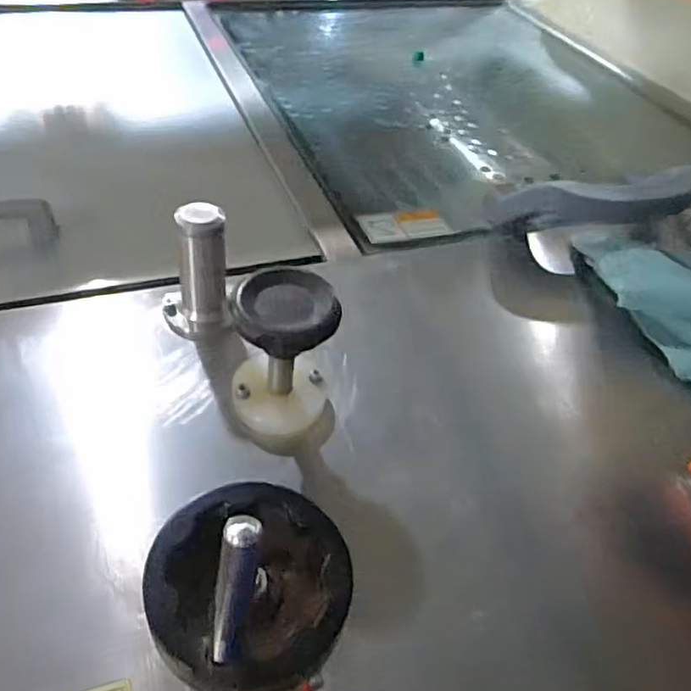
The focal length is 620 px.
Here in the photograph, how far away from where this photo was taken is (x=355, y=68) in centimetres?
101.4

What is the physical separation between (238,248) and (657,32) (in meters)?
1.016

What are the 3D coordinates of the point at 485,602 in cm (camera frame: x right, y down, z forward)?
(9.0, 16.6, 41.2)

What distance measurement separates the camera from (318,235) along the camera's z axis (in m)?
0.665

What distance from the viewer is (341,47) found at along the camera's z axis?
106.5 centimetres

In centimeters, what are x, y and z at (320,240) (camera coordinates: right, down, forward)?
(-2.7, -11.3, 65.9)

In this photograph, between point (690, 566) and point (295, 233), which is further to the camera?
point (295, 233)

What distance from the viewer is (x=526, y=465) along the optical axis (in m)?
0.487

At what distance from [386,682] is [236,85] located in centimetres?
82.2

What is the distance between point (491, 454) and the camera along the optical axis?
0.491 m

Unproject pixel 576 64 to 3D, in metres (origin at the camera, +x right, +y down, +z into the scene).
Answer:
(0.461, -0.562, 1.246)

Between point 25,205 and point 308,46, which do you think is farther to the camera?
point 308,46

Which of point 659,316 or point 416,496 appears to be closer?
point 416,496

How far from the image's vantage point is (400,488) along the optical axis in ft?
1.486

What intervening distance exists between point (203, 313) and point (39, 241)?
0.218 metres

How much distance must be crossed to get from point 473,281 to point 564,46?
91.5 cm

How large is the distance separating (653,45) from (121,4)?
3.413 ft

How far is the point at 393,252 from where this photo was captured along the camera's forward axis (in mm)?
649

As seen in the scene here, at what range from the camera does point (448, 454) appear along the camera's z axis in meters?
0.483

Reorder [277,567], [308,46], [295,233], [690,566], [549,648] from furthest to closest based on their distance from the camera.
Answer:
[308,46] > [295,233] > [690,566] > [549,648] > [277,567]

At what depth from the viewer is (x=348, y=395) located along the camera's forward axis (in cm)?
50.9

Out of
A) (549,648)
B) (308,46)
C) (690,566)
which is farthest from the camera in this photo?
(308,46)

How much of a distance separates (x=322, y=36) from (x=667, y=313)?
0.809 metres
